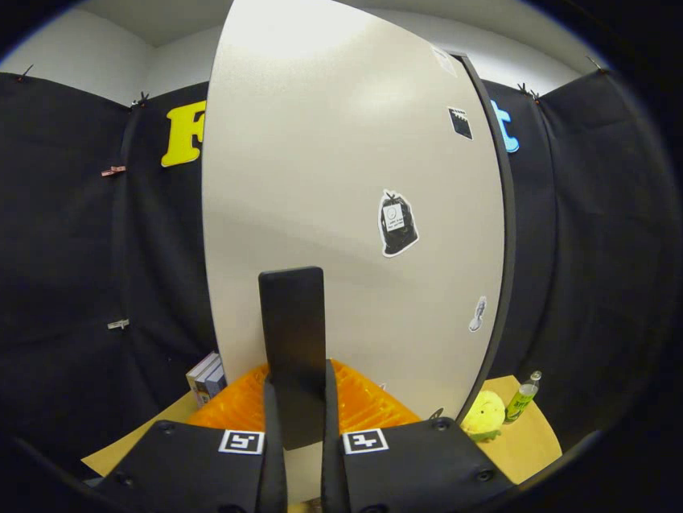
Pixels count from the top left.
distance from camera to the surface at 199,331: 79 cm
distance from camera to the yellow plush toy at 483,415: 44 cm
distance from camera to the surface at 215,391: 44 cm
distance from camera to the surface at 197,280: 77 cm
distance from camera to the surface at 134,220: 74 cm
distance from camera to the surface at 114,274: 70 cm
